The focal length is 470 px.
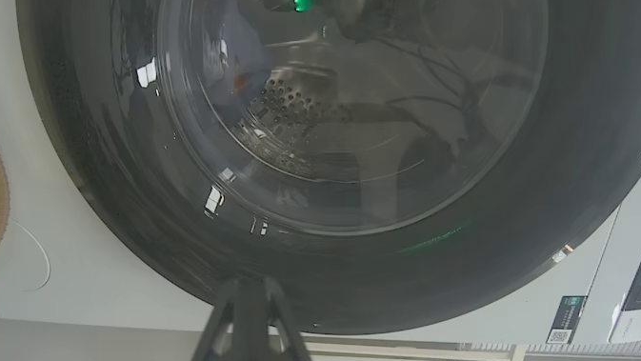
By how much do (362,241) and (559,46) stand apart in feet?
0.676

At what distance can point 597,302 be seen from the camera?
460 mm

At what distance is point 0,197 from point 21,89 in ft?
0.356

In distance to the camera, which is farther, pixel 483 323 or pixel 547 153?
pixel 483 323

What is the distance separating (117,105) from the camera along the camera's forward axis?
35.5 centimetres

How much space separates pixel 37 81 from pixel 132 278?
0.224 meters

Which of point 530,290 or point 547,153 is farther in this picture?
point 530,290

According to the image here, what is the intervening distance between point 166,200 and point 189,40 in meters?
0.137

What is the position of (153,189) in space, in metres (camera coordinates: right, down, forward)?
(-0.142, 0.008, 0.384)

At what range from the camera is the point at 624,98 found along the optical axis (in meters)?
0.326

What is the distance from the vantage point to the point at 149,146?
380mm

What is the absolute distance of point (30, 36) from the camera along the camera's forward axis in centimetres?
32.4

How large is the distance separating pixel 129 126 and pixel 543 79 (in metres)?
0.314

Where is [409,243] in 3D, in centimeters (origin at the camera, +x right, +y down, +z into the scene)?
(7.6, 5.5, 40.5)

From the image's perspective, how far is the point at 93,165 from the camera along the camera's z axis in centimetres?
35.9

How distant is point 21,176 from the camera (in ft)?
1.370

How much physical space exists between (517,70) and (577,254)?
18.7 centimetres

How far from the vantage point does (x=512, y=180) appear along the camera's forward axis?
380 mm

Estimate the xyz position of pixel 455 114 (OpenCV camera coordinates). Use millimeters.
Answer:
(105, -50, 379)

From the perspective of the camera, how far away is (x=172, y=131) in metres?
0.399

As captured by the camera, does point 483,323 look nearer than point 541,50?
No
